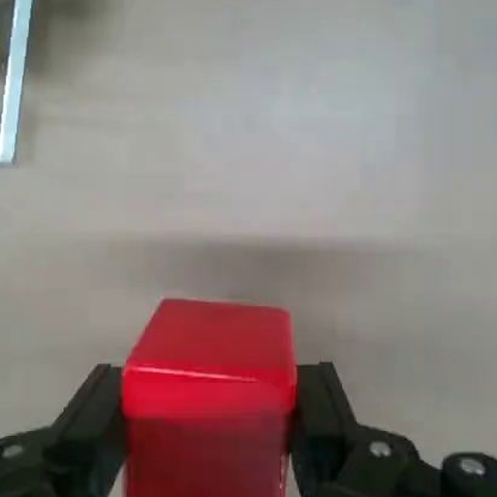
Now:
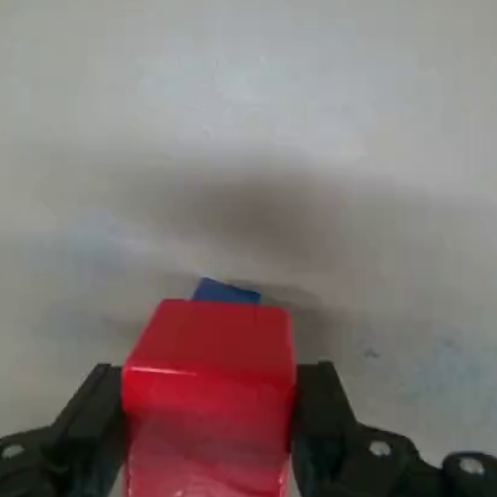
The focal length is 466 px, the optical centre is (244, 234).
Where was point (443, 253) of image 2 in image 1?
out of view
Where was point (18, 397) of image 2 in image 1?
[494, 180]
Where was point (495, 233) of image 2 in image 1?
out of view
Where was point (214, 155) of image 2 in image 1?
out of view
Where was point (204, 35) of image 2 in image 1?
out of view
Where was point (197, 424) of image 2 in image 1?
moved
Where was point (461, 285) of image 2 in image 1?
out of view
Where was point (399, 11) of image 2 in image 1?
out of view
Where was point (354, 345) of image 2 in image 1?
out of view
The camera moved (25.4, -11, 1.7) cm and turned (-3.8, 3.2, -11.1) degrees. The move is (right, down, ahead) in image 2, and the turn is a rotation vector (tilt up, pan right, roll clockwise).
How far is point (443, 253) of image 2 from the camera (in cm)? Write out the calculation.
Same point in image 1: out of view, so can't triangulate
Depth by eye ≈ 22.7 cm
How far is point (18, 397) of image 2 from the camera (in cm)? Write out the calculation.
Same point in image 1: (494, 180)
Lens distortion: small
Corrected for the turn = (494, 180) rotated by (3.8, -3.2, 11.1) degrees = (471, 196)
Parallax in x = 471 - 18 = 453 px
Pixels from centre = 471 - 244 = 227 px
Depth = (focal length · move right - pixels from centre · move ahead) / parallax = (466 · 25.4 - 227 · 1.7) / 453 = (11836.4 - 385.9) / 453 = 11450.5 / 453 = 25.3 cm
